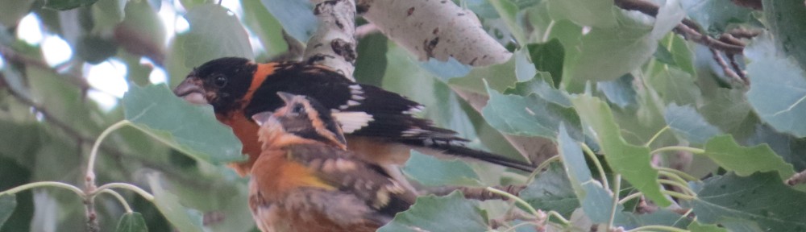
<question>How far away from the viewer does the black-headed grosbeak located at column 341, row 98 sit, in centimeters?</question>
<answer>around 74.7 centimeters</answer>
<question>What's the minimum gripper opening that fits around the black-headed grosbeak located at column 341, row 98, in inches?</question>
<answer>around 2.9 inches</answer>
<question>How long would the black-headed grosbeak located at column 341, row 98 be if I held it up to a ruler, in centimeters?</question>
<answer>around 19.2 centimeters</answer>
